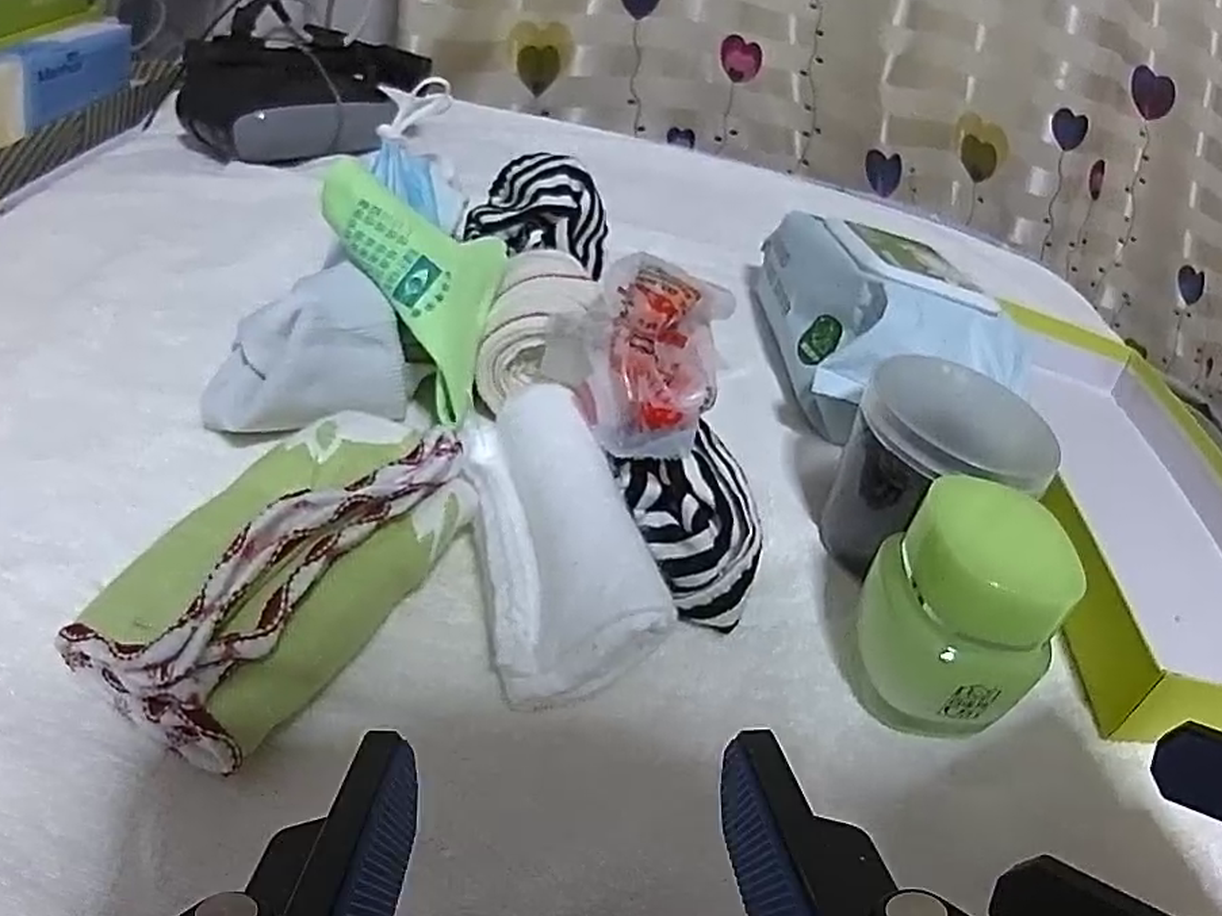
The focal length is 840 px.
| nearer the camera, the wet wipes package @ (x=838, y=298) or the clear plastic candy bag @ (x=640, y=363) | the clear plastic candy bag |
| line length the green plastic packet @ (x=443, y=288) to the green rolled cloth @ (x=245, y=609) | 13.5 centimetres |
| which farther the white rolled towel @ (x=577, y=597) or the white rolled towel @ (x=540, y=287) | the white rolled towel @ (x=540, y=287) |
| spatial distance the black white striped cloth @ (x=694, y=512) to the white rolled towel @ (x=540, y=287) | 10.7 centimetres |
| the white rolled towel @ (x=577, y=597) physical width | 4.1 centimetres |
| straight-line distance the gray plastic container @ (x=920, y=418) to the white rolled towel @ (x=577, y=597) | 12.5 centimetres |
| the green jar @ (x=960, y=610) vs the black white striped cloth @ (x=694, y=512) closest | the green jar |
